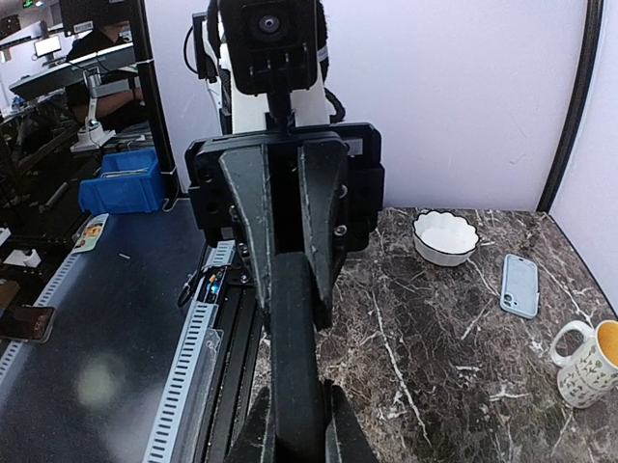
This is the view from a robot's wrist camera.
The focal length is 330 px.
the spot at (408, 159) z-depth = 739 mm.
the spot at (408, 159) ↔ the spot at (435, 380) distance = 505 mm.
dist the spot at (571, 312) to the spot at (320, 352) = 488 mm.
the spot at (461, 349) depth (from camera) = 452 mm.
